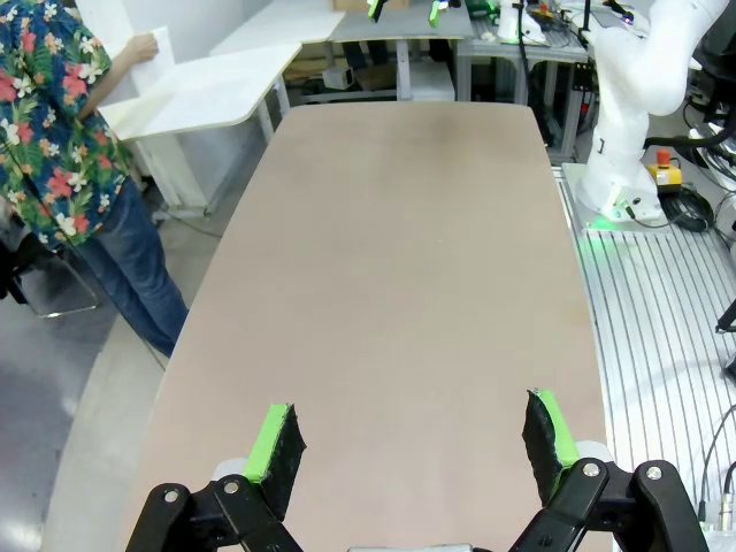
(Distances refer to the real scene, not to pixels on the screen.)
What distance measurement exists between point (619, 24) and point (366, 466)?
8.318 feet

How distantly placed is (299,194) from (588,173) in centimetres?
63.8

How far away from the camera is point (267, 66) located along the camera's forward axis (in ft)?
4.224

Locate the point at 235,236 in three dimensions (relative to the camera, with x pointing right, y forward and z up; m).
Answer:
(-0.238, 0.715, 0.083)

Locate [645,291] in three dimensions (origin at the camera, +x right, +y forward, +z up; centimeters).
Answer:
(55.7, 71.3, -1.7)

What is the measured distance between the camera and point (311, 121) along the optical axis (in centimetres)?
93.7

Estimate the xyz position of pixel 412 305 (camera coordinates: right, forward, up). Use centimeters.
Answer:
(6.1, 58.5, -3.2)

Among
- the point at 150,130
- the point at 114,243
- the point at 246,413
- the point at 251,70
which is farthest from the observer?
the point at 251,70

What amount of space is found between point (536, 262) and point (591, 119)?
7.052 feet

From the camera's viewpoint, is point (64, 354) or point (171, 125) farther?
point (64, 354)

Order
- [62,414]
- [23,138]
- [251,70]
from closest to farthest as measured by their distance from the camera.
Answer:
[23,138]
[251,70]
[62,414]

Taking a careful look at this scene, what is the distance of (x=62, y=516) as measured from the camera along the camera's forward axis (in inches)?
47.55

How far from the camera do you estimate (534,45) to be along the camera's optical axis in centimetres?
159.3

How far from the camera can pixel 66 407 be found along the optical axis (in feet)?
5.088

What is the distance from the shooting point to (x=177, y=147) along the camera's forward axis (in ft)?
6.176

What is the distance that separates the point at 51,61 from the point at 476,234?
3.047 ft

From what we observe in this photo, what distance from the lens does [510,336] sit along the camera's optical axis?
0.536 m

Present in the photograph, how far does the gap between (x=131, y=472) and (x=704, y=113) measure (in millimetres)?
4758

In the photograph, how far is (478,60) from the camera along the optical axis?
2133 mm

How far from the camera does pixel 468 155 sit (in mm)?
791

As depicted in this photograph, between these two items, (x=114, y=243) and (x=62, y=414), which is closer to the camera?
(x=114, y=243)

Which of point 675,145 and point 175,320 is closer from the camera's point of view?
point 675,145

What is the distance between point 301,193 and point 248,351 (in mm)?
332
